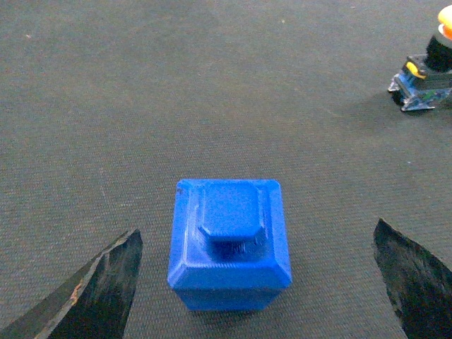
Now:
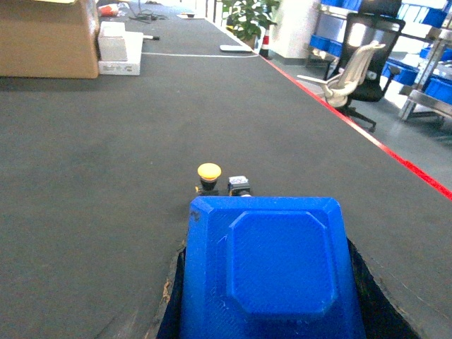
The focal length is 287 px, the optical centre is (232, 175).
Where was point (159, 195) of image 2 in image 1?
[313, 80]
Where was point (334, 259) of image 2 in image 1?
on the gripper
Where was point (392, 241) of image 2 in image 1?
out of view
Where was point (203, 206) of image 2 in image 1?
moved
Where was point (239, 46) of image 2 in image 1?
out of view
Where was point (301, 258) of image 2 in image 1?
moved
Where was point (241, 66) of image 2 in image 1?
out of view
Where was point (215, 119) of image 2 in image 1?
out of view
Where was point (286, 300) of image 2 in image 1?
moved
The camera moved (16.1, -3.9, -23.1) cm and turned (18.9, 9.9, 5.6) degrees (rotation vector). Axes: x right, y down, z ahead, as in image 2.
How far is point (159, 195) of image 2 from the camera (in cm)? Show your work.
Match in image 1: (313, 80)
Lens distortion: small
With the camera's turn undone = (313, 80) rotated by (-18.9, -9.9, -5.6) degrees = (254, 175)
Disparity in x = 254 − 159 = 95 px
Pixels from centre = 254 − 232 = 22 px
Depth = (focal length × move right − pixels from centre × move ahead) ÷ disparity = (287 × 16.1 − 22 × (-23.1)) ÷ 95 = (4620.7 − (-508.2)) ÷ 95 = 5128.9 ÷ 95 = 54.0 cm
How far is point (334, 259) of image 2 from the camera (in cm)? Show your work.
Match in image 1: it moves with the camera, so can't triangulate
Depth ≈ 7.3 cm
